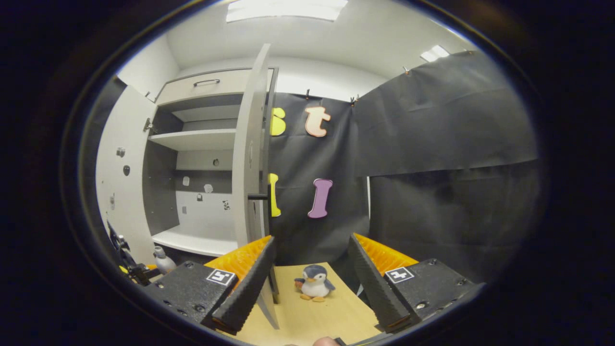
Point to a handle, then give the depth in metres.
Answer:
[206, 82], 0.368 metres

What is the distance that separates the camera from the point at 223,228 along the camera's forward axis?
0.633 m

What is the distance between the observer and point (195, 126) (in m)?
0.571

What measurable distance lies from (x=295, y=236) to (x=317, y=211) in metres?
0.249

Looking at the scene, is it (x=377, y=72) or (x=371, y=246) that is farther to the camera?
(x=377, y=72)

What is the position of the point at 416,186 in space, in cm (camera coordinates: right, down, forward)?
(54.1, 5.6, 61.7)

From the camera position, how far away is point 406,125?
0.634 meters

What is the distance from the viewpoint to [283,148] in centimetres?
95.8

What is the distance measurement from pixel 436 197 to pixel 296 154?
33.53 inches

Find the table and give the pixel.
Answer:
(312, 317)

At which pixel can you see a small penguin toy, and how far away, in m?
(314, 282), 0.513 m

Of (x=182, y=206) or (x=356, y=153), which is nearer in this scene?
(x=182, y=206)

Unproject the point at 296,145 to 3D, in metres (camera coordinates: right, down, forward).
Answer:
(-0.070, -0.228, 0.973)

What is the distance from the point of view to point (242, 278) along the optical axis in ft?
0.235

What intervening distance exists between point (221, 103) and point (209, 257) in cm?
73.5

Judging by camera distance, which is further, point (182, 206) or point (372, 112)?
point (372, 112)

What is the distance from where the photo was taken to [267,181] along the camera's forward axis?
414 millimetres

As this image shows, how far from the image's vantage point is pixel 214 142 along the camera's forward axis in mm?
494

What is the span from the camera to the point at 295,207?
38.12 inches

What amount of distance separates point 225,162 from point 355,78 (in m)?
2.084
